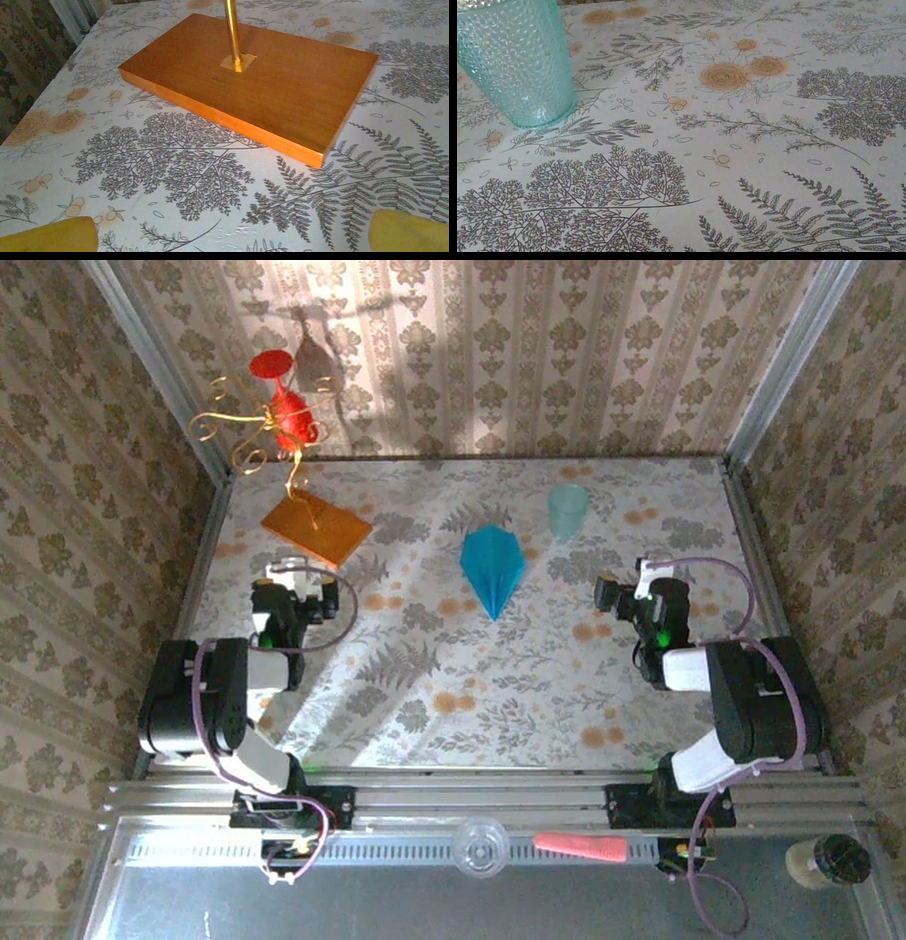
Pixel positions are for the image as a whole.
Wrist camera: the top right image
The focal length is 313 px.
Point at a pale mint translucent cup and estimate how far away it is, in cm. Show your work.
Position in the image: (505, 44)
Edges: (457, 60), (564, 29)
Apparent span = sqrt((564 - 457)^2 + (60 - 29)^2) = 111 px
Physical span: about 6.8 cm
Depth = focal length * physical span / apparent span = 313 * 6.8 / 111 = 19.2 cm
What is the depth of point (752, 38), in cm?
30.8
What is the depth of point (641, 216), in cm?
18.8
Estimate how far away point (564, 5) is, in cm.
38.9
